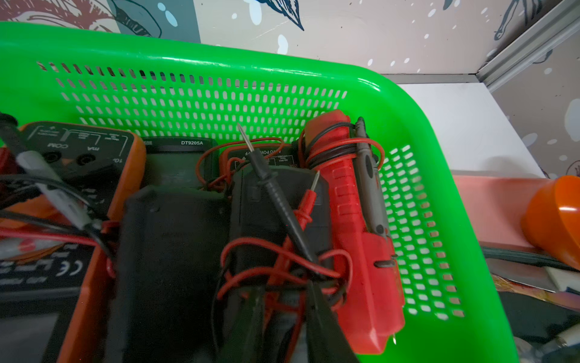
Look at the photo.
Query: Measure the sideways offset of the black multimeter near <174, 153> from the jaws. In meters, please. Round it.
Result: Left: 0.11 m.
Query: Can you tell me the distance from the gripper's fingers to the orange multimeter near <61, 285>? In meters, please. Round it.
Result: 0.12 m.
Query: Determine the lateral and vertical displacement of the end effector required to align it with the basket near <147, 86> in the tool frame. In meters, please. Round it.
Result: Left: 0.11 m, up: 0.07 m.
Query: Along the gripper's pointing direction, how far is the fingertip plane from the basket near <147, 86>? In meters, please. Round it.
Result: 0.12 m.
